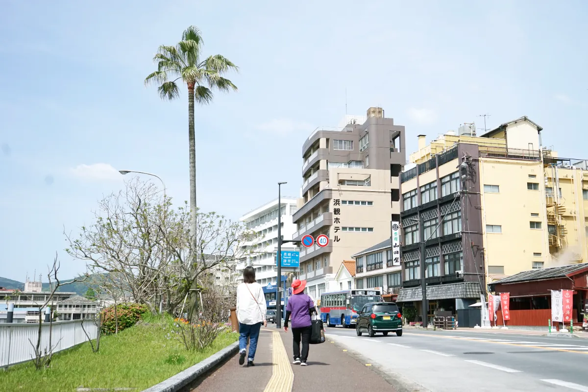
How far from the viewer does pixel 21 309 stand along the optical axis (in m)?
75.9

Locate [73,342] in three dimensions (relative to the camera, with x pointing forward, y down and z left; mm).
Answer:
(15039, 3713, 5572)

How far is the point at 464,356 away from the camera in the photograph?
555 inches

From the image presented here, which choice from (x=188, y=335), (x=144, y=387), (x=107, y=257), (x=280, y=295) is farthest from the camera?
(x=280, y=295)

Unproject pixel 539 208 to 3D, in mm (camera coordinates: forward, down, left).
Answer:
(50469, 1102, -20820)

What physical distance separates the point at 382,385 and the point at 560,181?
49.4 m

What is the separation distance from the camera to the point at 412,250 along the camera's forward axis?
57.4m

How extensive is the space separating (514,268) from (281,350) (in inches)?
1499

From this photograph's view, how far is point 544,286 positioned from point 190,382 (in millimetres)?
36476

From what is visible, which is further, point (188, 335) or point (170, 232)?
point (170, 232)

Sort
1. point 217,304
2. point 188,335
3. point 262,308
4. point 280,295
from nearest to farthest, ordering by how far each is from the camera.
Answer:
1. point 262,308
2. point 188,335
3. point 217,304
4. point 280,295

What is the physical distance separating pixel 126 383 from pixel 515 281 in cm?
4036

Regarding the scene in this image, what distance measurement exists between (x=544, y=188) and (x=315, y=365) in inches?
1751

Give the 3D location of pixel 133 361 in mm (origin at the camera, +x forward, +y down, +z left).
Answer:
(10672, 2978, 2881)

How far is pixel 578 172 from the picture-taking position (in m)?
53.7

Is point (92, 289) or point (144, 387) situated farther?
point (92, 289)

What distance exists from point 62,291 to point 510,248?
124ft

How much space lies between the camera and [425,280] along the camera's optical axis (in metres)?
49.6

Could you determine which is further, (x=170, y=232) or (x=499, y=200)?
(x=499, y=200)

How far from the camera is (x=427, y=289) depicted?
53594 mm

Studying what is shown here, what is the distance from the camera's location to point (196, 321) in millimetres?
18781

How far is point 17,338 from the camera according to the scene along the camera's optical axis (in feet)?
35.6

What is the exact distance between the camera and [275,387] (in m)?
8.19
